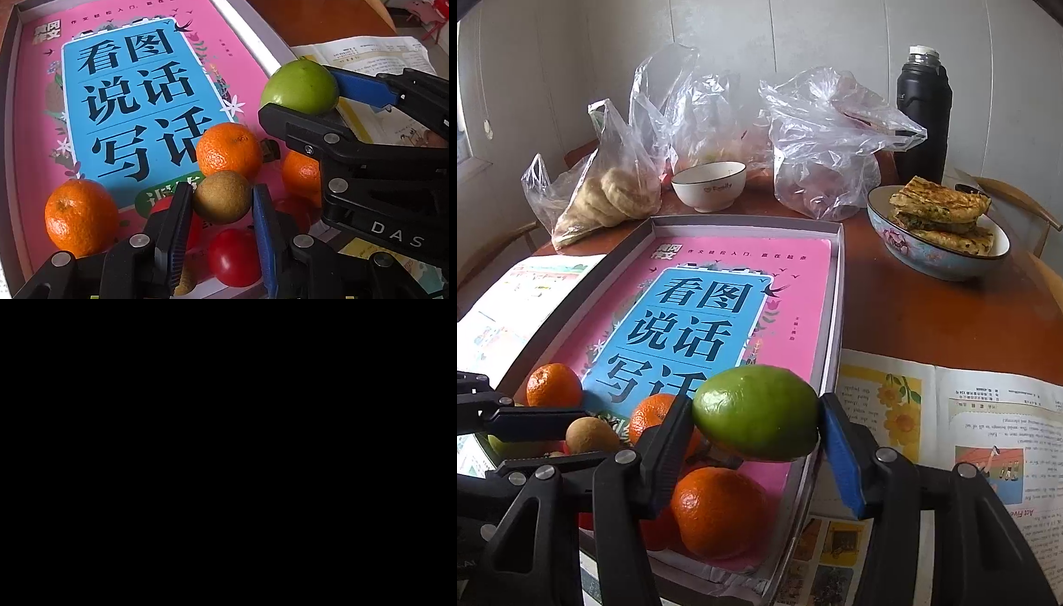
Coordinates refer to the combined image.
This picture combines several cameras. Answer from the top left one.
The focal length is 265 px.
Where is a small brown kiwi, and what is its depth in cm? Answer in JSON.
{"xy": [222, 197], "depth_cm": 11.0}
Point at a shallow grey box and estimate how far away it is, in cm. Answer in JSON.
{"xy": [3, 69], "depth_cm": 15.5}
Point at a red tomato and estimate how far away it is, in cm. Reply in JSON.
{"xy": [235, 257], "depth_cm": 11.5}
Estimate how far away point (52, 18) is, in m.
0.221
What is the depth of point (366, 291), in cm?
6.1
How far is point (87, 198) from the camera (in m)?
0.112
